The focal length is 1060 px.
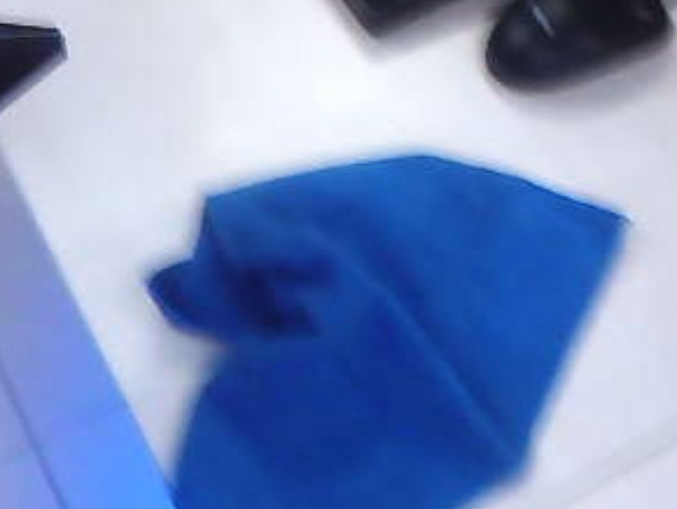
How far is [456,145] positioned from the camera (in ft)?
1.917

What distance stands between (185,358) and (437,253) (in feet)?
0.441

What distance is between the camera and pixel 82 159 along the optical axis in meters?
0.586

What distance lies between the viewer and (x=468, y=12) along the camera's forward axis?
623mm

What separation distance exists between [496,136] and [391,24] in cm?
8.9

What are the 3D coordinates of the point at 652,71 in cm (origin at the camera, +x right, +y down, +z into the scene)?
(18.1, -10.6, 60.4)

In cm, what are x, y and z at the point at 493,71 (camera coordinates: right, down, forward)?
(8.7, -10.3, 59.8)

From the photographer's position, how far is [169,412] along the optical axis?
0.522 m

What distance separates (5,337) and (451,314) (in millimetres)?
927

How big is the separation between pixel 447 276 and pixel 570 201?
8.7cm

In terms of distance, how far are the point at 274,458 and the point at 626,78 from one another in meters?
0.297

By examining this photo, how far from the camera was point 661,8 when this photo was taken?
59.9cm

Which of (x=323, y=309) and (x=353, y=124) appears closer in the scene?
(x=323, y=309)

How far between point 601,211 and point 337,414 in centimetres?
18.4

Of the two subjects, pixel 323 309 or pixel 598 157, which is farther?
pixel 598 157

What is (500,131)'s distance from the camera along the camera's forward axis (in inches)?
23.16

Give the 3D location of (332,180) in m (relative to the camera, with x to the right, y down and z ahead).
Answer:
(-0.003, -0.036, 0.530)

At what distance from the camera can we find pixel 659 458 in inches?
19.83

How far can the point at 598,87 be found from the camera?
60.0 centimetres

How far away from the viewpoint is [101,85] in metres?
0.606
